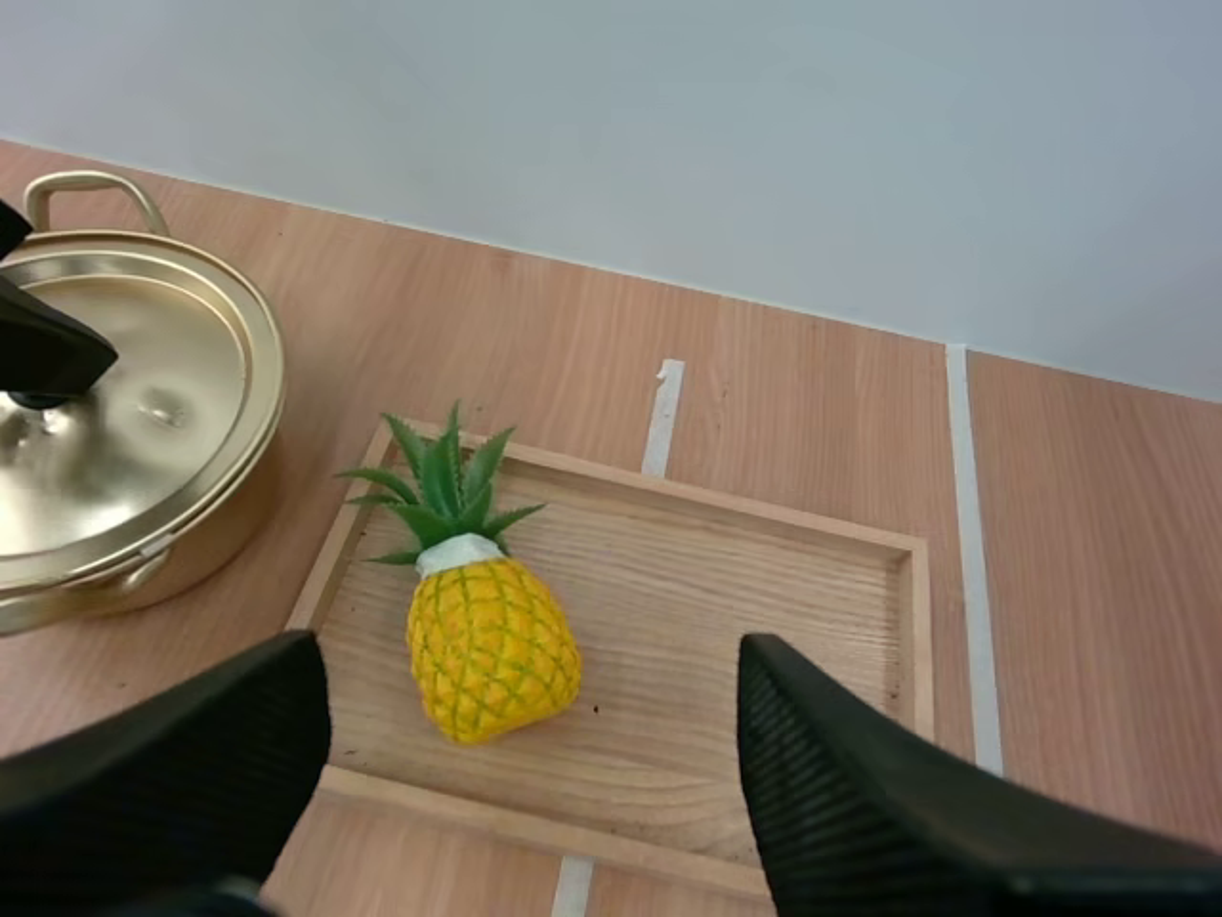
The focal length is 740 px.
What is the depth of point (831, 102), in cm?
33.6
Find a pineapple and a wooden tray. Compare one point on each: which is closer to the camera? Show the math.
Pineapple: at (489, 640), depth ≈ 25.5 cm
Wooden tray: at (663, 572), depth ≈ 33.7 cm
Comparison: 25.5 < 33.7
Closer: pineapple
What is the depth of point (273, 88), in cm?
38.6
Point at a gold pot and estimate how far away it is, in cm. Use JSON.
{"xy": [138, 482], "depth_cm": 26.6}
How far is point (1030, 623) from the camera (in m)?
0.35
